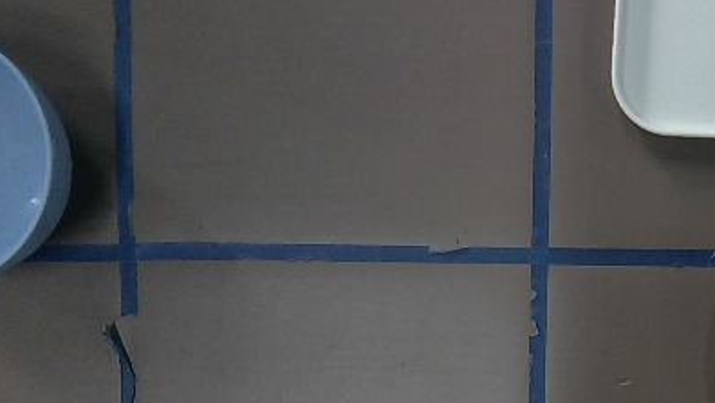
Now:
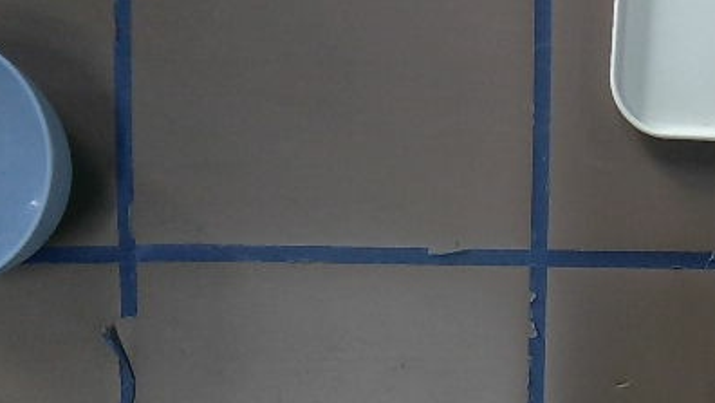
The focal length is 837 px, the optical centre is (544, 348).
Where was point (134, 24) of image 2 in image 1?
[134, 22]
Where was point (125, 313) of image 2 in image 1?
[125, 311]
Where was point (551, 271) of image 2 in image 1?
[552, 270]
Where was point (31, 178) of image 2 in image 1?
[31, 176]
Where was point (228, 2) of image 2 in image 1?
[228, 0]
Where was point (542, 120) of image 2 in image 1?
[543, 117]
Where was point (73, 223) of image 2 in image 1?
[73, 221]
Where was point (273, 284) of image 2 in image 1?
[274, 282]
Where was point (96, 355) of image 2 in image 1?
[96, 353]
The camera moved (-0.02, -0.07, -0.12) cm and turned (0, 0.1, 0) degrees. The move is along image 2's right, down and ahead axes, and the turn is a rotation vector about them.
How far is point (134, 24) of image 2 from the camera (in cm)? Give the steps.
In image 1: (134, 22)
Lens distortion: small
With the camera's turn undone = (134, 22) rotated by (0, -0.1, 0) degrees = (132, 22)
Parallax in x = 132 - 134 = -2 px, too small to triangulate
Depth by eye: about 48.1 cm
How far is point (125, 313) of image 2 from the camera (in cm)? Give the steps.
In image 1: (125, 311)
Lens distortion: small
With the camera's turn undone = (125, 311) rotated by (0, -0.1, 0) degrees = (123, 311)
Parallax in x = 123 - 125 = -2 px, too small to triangulate
Depth by eye: about 49.2 cm
